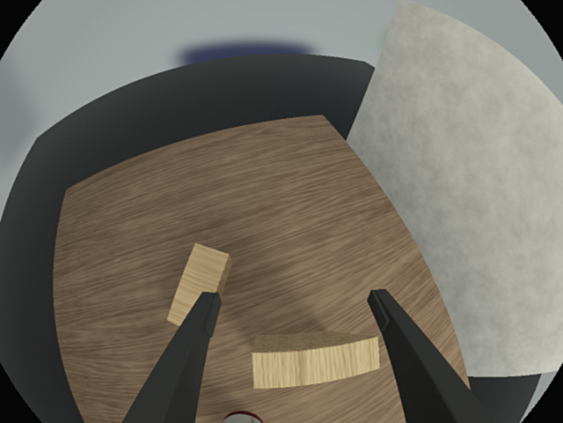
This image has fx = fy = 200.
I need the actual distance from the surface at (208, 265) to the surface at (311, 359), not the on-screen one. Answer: 20.4 centimeters
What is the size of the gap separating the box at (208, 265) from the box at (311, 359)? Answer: 7.3 centimeters
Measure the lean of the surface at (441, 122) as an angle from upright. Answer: 0 deg
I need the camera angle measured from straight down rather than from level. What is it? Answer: 30 deg
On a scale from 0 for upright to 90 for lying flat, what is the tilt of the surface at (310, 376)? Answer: 90 deg
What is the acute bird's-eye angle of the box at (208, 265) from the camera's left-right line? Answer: 76 deg
